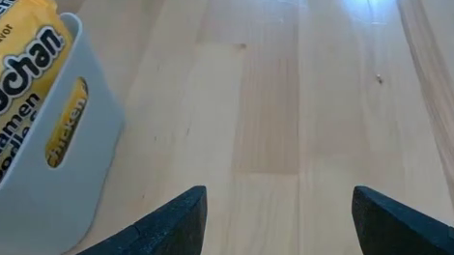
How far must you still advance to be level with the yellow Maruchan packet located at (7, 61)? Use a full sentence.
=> Moving straight along its axis, the tool tip reaches the level of the yellow Maruchan packet located at (7, 61) after 4 cm.
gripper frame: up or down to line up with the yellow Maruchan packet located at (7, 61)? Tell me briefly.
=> The gripper should go up.
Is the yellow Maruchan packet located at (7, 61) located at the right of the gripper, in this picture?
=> no
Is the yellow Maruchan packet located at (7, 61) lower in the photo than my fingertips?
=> No.
